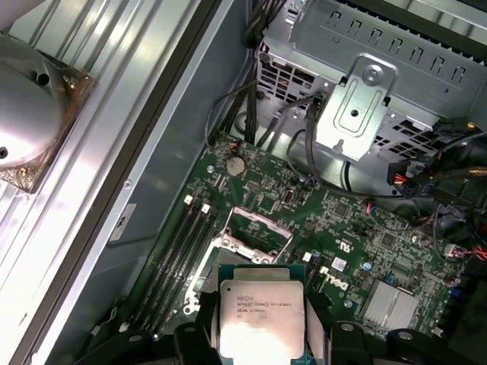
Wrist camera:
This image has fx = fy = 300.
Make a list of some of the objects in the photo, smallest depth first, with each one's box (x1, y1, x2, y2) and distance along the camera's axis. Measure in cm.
- silver coin cell battery: [219, 280, 305, 360]; 14.6 cm
- black cable bundle: [432, 130, 485, 162]; 23.5 cm
- black cable bundle: [243, 0, 285, 144]; 24.5 cm
- metal drive bracket: [317, 56, 396, 160]; 24.8 cm
- silver heatsink: [360, 280, 419, 331]; 30.4 cm
- black RAM slot: [302, 256, 317, 278]; 31.1 cm
- gray rounded metal device: [0, 36, 66, 169]; 31.2 cm
- black RAM slot: [306, 260, 320, 290]; 31.5 cm
- green motherboard: [125, 134, 460, 337]; 31.6 cm
- black RAM slot: [151, 217, 215, 333]; 31.8 cm
- black RAM slot: [131, 206, 196, 324]; 32.5 cm
- black RAM slot: [142, 211, 202, 329]; 32.5 cm

